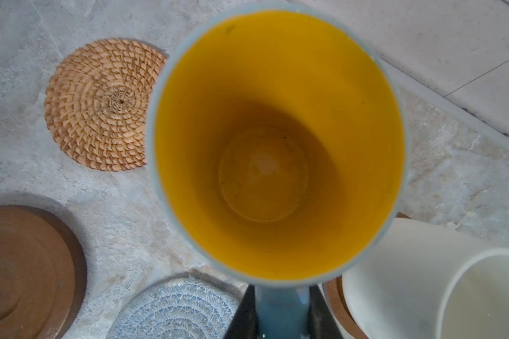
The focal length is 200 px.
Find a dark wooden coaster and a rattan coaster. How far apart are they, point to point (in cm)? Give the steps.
Dark wooden coaster: at (43, 262), depth: about 14.6 cm
Rattan coaster: at (101, 84), depth: about 16.9 cm
Offset across the image: about 13.1 cm
Depth offset = 16.9 - 14.6 = 2.3 cm
Distance = sqrt(offset across the image^2 + depth offset^2) = sqrt(13.1^2 + 2.3^2) = 13.3 cm
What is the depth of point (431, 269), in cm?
10.2
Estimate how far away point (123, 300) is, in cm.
15.9
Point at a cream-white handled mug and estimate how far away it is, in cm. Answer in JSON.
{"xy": [437, 284], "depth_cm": 9.7}
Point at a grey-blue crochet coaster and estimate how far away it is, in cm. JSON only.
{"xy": [181, 308], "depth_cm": 15.9}
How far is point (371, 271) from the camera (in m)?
0.136
